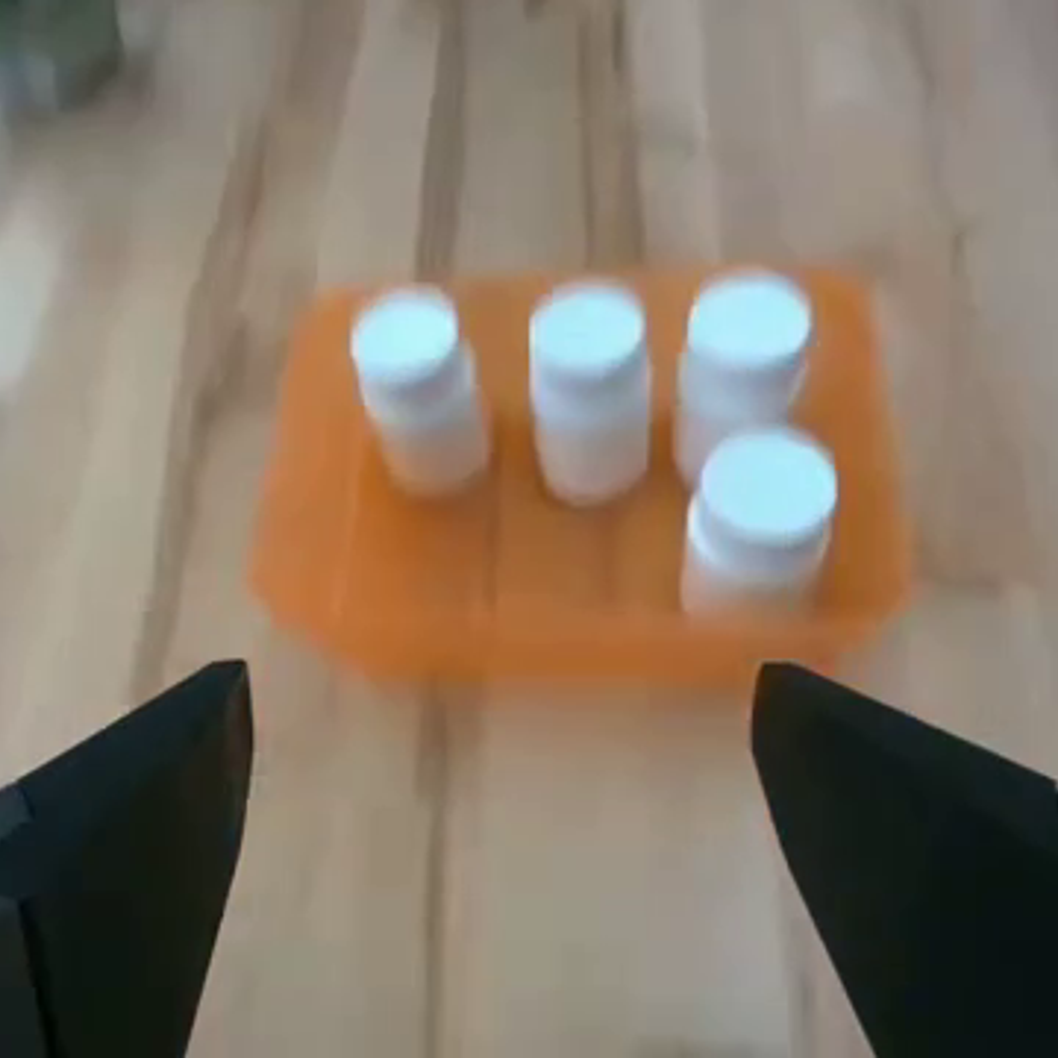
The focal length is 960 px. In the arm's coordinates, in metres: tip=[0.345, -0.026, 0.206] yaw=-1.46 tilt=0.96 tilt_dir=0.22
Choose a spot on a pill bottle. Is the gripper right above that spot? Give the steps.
Pill bottle: pixel (415, 368)
Going straight down, the gripper lands at: (564, 1009)
Error right in the picture ≈ -0.033 m
Error up in the picture ≈ 0.187 m
Picture right, in the arm's axes = (cos(yaw), sin(yaw)) = (cos(-1.46), sin(-1.46)) = (0.111, -0.994)
Picture up, in the arm's axes = (-sin(yaw), cos(yaw)) = (0.994, 0.111)
Move = error right × picture right + error up × picture up = -0.033 × (0.111, -0.994) + 0.187 × (0.994, 0.111) = (0.182, 0.054) m
Goal = tip + move = (0.345, -0.026) + (0.182, 0.054) = (0.527, 0.028) m
Distance to move = √(0.182² + 0.054²) = 0.190 m
Lined up (within 0.02 m)? 0.190 ≥ 0.02, so no
